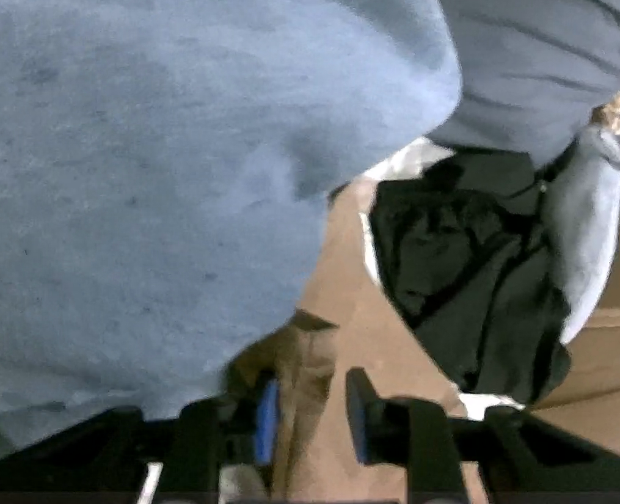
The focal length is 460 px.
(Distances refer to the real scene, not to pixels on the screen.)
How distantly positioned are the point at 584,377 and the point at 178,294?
2.256 feet

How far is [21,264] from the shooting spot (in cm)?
6.3

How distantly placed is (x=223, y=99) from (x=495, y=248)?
357mm

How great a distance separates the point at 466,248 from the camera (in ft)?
1.23

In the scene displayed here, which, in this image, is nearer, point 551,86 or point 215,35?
point 215,35

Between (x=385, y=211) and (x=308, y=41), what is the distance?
10.88 inches

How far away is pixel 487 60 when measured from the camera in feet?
1.13

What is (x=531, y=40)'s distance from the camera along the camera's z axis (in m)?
0.33

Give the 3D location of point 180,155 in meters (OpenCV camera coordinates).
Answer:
(-0.022, -0.017, 0.075)

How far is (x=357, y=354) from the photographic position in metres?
0.26

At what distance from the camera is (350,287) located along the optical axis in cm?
25.4

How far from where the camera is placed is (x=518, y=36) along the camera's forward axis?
0.33 metres

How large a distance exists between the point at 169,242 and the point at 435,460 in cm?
6.1

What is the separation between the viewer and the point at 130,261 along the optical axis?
2.96 inches

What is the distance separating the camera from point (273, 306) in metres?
0.11

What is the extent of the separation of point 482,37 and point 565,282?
0.26 m

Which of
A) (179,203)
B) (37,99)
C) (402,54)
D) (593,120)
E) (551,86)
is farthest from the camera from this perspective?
(593,120)

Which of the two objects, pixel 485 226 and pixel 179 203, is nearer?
pixel 179 203

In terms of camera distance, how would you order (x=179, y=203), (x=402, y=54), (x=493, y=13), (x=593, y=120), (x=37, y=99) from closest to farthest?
(x=37, y=99) < (x=179, y=203) < (x=402, y=54) < (x=493, y=13) < (x=593, y=120)

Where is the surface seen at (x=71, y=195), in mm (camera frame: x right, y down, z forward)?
(-38, -9, 65)

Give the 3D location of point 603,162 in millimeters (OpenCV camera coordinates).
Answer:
(316, -99, 405)

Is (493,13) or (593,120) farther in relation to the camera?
(593,120)

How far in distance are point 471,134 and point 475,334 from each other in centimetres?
18.7
